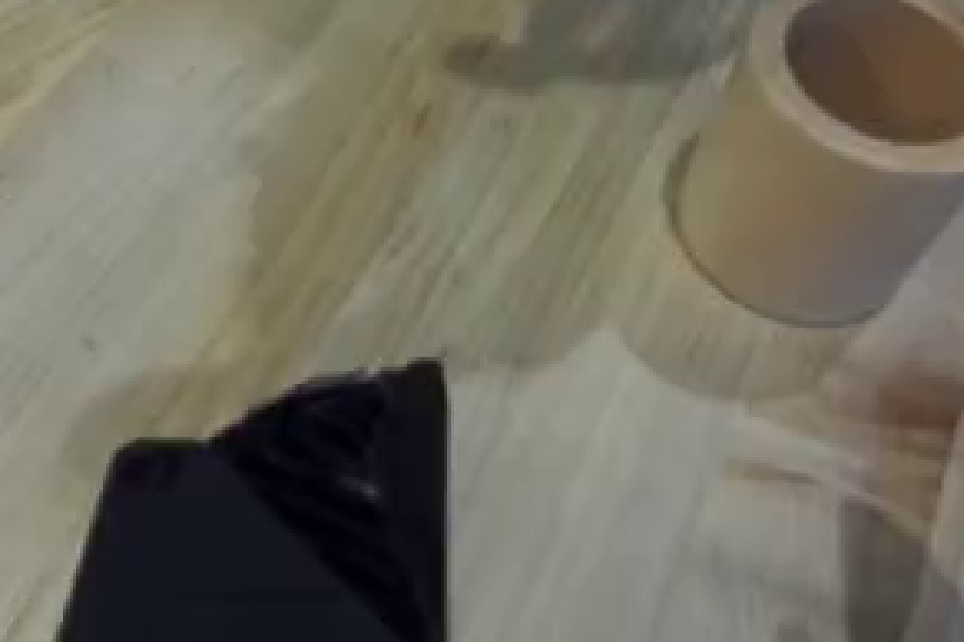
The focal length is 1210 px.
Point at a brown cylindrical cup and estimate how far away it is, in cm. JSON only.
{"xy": [839, 153], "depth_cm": 24.2}
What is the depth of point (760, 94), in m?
0.249
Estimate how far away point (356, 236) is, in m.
0.286
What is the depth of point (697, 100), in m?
0.322
